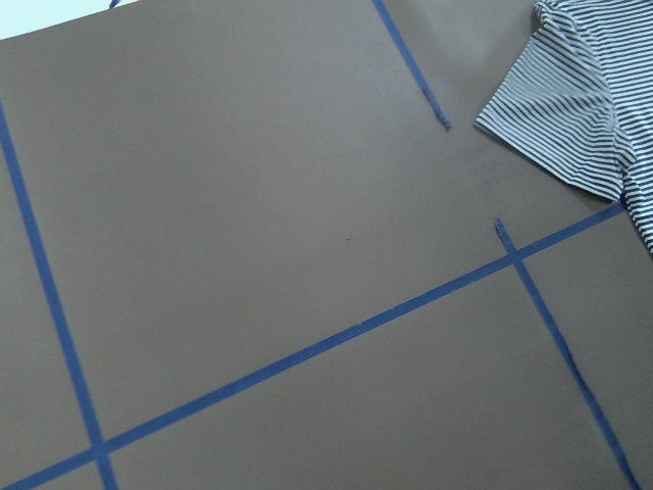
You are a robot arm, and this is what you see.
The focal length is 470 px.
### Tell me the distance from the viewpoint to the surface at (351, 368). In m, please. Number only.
0.420

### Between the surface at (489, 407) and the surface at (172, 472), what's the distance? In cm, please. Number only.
27.5

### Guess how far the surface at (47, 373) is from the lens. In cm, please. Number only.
39.4

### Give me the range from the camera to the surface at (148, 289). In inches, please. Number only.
16.6

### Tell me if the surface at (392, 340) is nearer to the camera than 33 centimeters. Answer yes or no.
No

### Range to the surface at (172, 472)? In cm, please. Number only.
38.4

